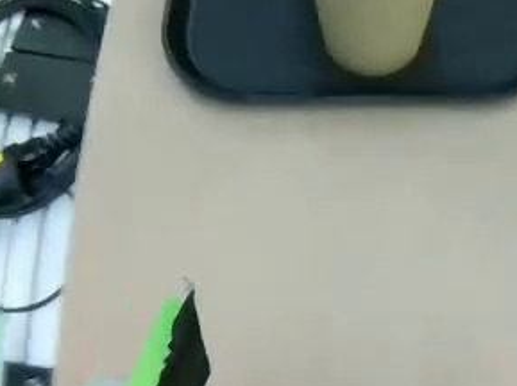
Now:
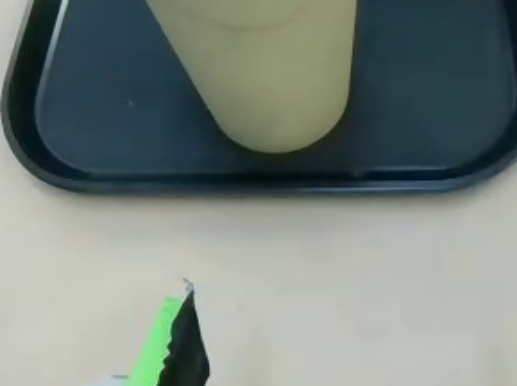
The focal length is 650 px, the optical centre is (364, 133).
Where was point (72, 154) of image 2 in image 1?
[217, 76]
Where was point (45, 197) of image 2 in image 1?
[197, 107]
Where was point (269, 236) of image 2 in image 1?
[369, 131]
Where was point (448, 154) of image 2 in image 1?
[489, 77]
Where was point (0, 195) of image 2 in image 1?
[159, 107]
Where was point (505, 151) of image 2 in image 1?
out of view
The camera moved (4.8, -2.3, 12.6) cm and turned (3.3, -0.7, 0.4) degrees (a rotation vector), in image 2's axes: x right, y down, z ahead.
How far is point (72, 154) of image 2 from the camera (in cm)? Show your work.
In image 1: (217, 76)
Lens distortion: too large to triangulate
Depth: about 28.6 cm
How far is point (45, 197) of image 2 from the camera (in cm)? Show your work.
In image 1: (197, 107)
Lens distortion: too large to triangulate
Depth: about 27.9 cm
